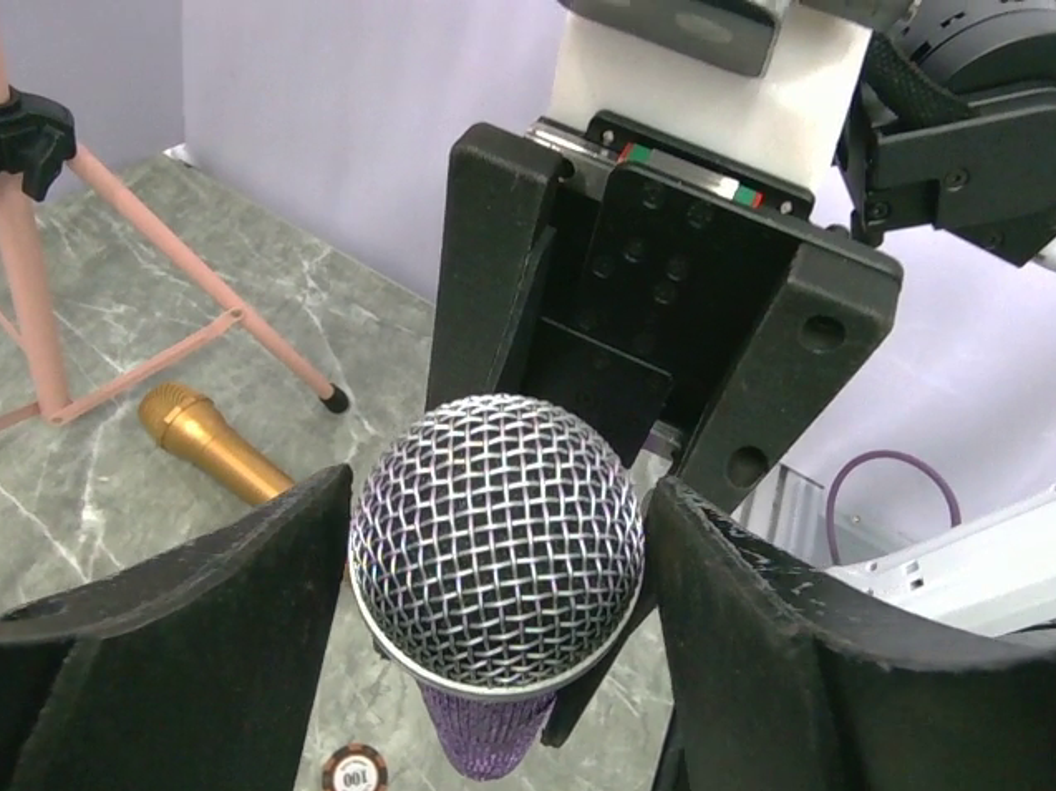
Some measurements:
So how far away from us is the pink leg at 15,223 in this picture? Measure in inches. 14.6 inches
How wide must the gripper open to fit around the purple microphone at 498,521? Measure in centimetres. 4.7 centimetres
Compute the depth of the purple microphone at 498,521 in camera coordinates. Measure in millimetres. 109 millimetres
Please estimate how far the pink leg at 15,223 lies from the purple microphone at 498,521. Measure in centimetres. 38.7 centimetres
